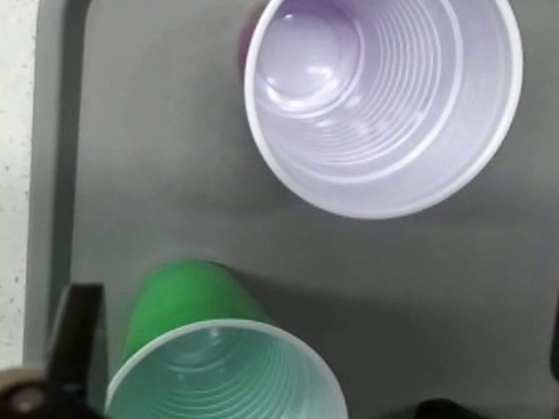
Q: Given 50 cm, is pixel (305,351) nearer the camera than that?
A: yes
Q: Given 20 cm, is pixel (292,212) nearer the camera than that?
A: no
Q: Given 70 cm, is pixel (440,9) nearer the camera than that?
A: yes
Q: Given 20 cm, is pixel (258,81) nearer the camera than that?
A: no
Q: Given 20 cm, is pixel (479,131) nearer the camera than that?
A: no
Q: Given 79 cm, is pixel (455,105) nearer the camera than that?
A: yes
